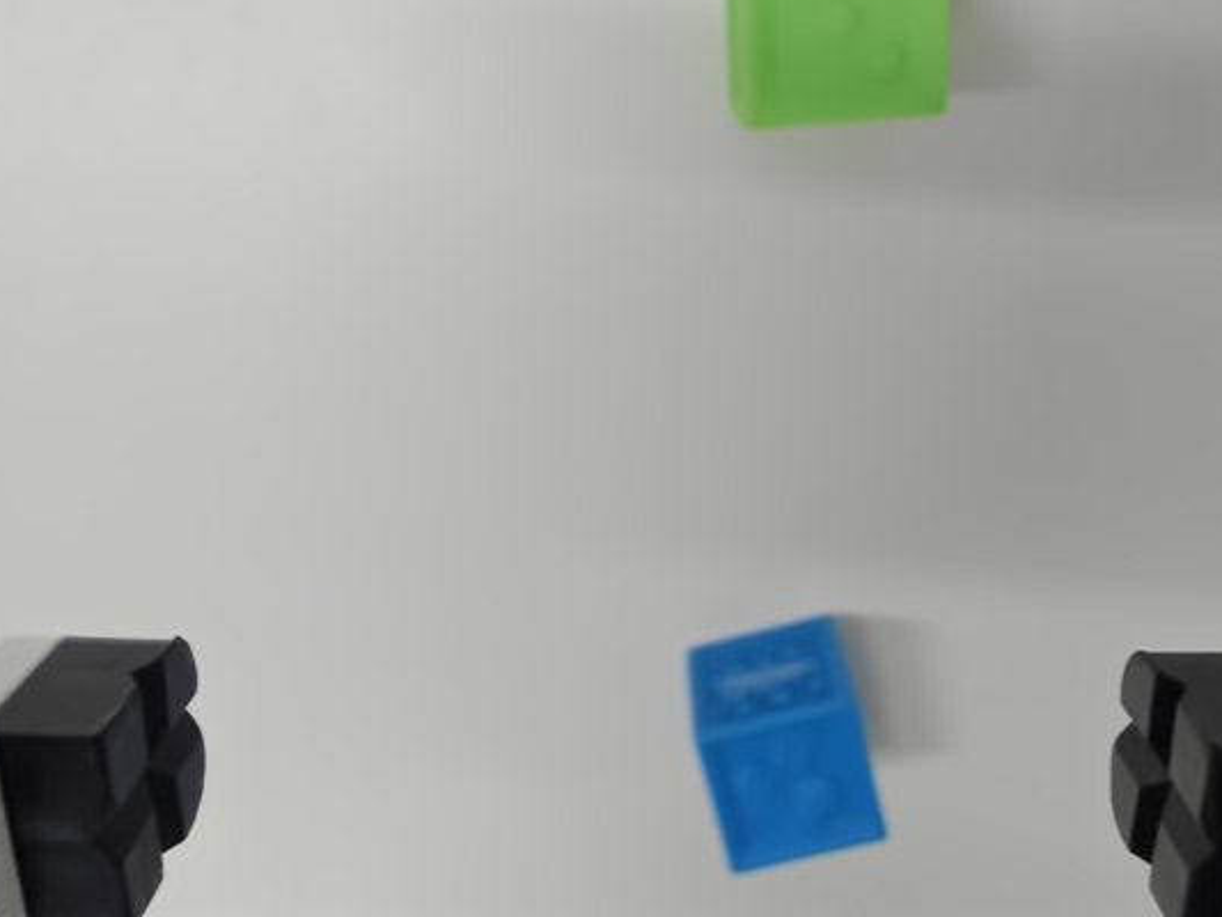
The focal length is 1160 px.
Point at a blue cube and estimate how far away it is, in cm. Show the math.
Pixel: (780, 727)
Endpoints: (757, 634), (808, 855)
Apparent size = √((808 - 757)² + (855 - 634)²) = 227 px
True size ≈ 7.2 cm
Distance from the camera = focal length × true size / apparent size = 1160 × 7.2 / 227 = 36.8 cm
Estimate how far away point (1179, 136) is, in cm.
36.4
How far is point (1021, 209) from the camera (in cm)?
37.0
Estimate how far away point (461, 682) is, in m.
0.415
